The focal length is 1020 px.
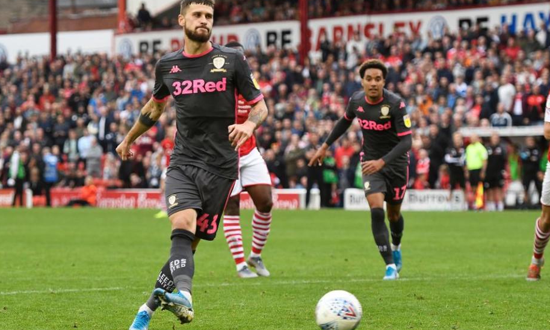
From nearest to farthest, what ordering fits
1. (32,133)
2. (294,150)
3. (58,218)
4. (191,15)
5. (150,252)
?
(191,15) < (150,252) < (58,218) < (294,150) < (32,133)

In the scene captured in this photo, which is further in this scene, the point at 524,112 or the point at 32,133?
the point at 32,133

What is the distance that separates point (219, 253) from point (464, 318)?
7405mm

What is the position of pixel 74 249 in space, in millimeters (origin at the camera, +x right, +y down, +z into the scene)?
(-3169, 1325, 16068)

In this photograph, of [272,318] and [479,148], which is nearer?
[272,318]

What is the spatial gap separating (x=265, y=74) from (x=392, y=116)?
76.3 ft

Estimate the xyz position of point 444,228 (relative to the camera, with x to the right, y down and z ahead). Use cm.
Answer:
(338, 126, 2021)

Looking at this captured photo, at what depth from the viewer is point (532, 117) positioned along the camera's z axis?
86.2 ft

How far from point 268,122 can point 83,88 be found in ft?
33.2

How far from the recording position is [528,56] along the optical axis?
29143 millimetres

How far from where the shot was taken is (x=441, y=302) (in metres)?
9.34

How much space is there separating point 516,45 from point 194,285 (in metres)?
21.0

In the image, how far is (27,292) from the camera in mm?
10364

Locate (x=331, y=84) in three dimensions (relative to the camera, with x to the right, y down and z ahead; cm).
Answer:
(181, -258, 3265)

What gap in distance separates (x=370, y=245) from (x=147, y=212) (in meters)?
12.0

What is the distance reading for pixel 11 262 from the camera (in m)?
13.7

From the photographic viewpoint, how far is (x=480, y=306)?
9.07 metres

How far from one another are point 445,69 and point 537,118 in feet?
12.5

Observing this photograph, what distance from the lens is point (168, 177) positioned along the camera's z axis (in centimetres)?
783

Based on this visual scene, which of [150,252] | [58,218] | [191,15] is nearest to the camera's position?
[191,15]

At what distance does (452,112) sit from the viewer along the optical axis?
28116 mm

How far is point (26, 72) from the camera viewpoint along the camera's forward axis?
142ft
